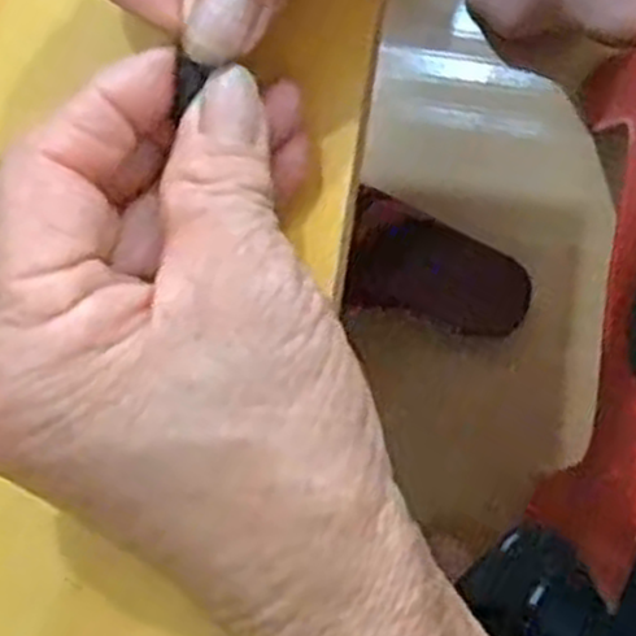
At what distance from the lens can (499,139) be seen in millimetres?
734

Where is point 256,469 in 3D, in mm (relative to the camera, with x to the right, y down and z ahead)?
(-10, 26, 189)

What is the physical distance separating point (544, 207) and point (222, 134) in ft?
1.819

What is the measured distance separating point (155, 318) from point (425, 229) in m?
0.537

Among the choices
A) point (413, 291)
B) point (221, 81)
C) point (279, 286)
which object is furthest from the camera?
point (413, 291)

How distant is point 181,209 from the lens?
0.210 metres

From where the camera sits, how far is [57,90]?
0.889 ft

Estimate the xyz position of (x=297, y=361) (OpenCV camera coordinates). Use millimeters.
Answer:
(-3, 8, 194)

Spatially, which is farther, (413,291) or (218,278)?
(413,291)

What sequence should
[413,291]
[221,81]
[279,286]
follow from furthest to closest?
[413,291] > [221,81] > [279,286]

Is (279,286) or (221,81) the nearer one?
(279,286)

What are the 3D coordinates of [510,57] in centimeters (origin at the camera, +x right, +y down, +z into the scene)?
(15.0, -20.4, 73.3)

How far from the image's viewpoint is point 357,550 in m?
0.194

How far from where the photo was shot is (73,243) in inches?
7.80

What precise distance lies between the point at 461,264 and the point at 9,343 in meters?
0.556

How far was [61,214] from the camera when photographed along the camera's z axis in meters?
0.199

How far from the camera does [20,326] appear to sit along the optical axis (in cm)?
19.0

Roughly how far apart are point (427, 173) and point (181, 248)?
0.541 metres

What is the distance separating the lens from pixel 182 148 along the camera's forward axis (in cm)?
21.5

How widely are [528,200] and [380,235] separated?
0.121 metres

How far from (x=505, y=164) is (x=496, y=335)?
0.133 m

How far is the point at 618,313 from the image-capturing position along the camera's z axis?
46.6cm
